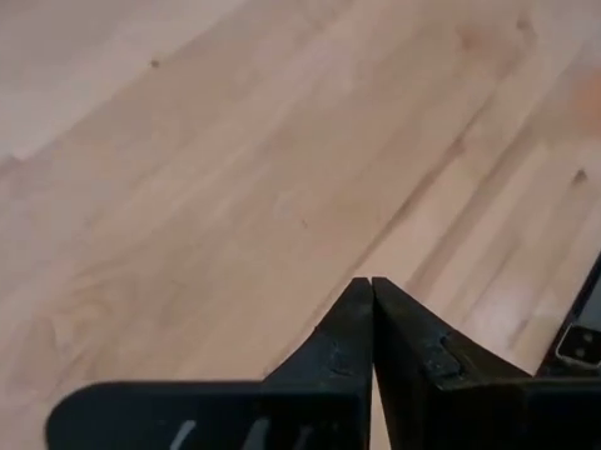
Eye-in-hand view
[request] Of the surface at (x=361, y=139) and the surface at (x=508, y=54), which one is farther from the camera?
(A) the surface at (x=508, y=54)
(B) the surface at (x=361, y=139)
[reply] A
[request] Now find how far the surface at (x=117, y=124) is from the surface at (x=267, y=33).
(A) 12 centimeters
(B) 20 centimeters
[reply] A
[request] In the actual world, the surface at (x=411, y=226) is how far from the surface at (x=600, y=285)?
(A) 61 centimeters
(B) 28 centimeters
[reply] B
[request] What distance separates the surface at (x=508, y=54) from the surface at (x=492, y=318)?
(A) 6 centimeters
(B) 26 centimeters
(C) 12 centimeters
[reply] B
